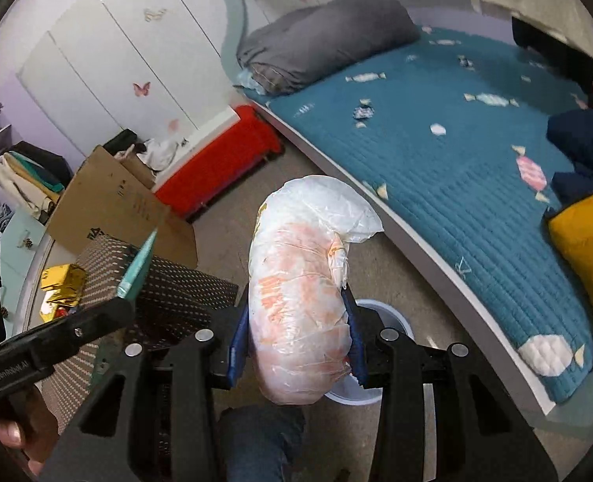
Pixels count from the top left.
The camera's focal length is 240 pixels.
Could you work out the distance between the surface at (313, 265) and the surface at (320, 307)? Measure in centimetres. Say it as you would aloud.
Two centimetres.

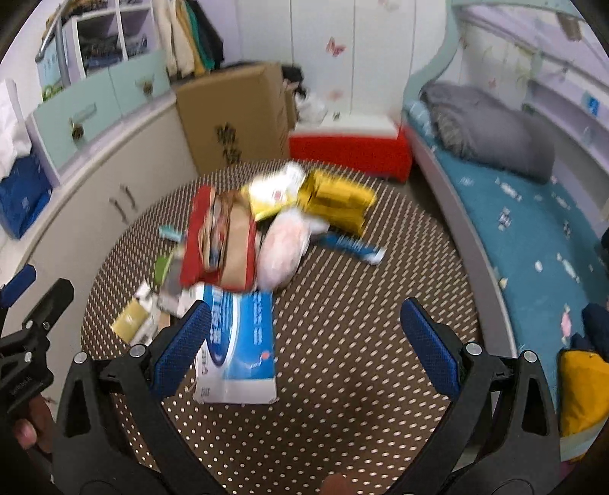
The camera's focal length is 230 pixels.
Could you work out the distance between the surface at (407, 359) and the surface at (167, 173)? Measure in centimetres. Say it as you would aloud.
One hundred seven centimetres.

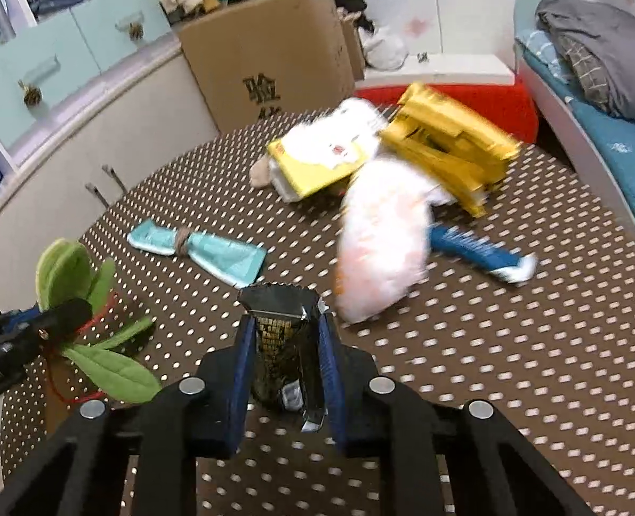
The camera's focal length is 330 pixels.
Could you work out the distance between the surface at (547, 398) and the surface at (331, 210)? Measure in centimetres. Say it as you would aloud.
Twenty centimetres.

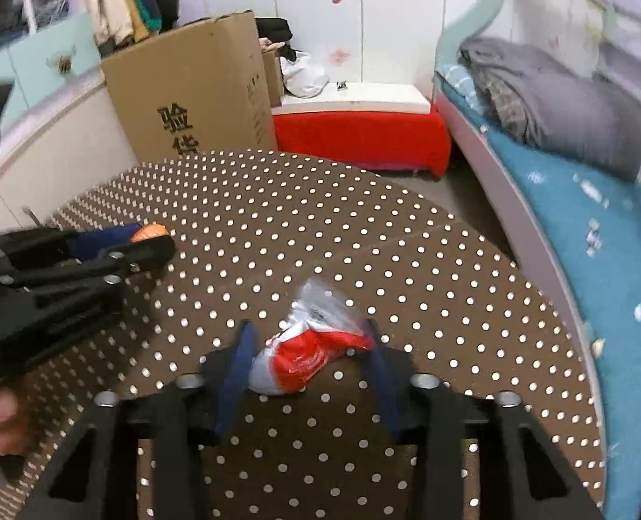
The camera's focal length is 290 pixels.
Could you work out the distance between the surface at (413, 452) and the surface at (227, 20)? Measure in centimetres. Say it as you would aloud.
Eighty-eight centimetres.

